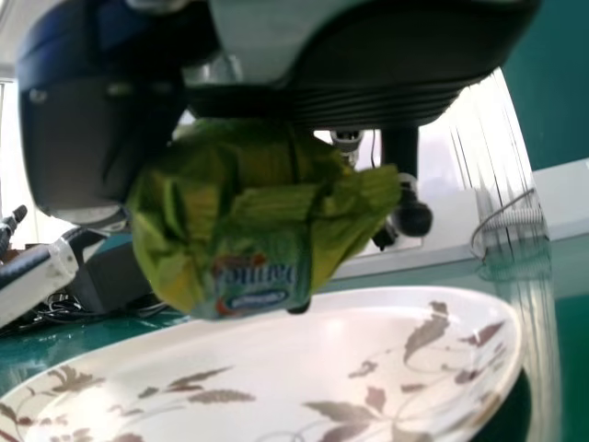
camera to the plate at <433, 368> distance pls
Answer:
14.0 cm
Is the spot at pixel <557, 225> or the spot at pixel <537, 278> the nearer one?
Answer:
the spot at pixel <537, 278>
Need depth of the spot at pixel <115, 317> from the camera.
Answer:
57.1 cm
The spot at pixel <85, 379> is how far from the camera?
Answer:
19.2 cm
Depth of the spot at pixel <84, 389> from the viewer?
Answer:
17.8 cm
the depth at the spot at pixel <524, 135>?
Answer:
49.4 cm
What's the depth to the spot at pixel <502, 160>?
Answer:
51.6 cm
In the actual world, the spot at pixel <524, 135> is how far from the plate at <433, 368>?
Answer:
50.0 cm
